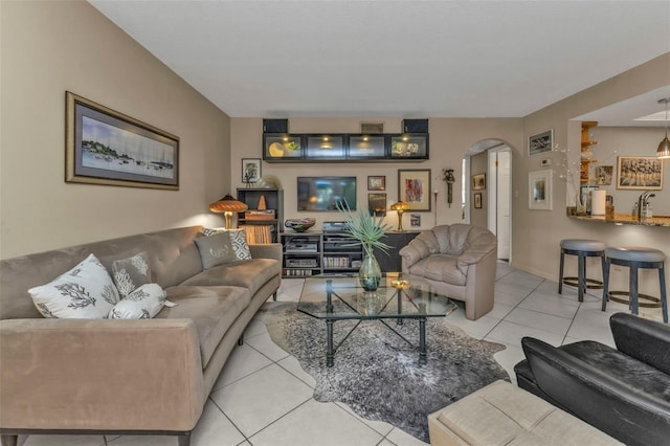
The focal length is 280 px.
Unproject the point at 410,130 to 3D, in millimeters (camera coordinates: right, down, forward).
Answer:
(1230, -1502, 4559)

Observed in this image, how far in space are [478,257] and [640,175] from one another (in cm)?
376

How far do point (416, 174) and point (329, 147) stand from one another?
1.56 m

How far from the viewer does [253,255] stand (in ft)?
11.2

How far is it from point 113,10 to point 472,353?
3.76 meters

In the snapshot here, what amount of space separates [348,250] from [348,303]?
7.53ft

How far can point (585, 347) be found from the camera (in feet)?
5.10

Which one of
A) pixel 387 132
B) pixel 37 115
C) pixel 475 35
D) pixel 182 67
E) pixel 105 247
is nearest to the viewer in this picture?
pixel 37 115

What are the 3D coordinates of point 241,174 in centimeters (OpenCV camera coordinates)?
(-156, -81, 470)

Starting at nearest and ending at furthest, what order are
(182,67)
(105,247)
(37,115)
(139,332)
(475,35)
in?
(139,332) < (37,115) < (105,247) < (475,35) < (182,67)

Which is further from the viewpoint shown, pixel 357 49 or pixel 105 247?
pixel 357 49

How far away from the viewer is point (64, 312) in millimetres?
1360

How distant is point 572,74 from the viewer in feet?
10.3

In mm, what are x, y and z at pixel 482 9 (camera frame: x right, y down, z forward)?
(1077, -1559, 2059)

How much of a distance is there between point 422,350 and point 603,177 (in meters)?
4.67

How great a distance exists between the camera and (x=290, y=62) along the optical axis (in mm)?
2818

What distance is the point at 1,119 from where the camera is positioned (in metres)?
1.49

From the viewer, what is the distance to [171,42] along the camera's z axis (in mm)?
2484

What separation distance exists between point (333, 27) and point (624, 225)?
155 inches

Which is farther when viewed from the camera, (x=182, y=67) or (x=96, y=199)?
(x=182, y=67)

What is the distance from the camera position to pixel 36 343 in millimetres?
1219

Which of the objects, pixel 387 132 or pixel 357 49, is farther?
pixel 387 132

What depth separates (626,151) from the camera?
14.4ft
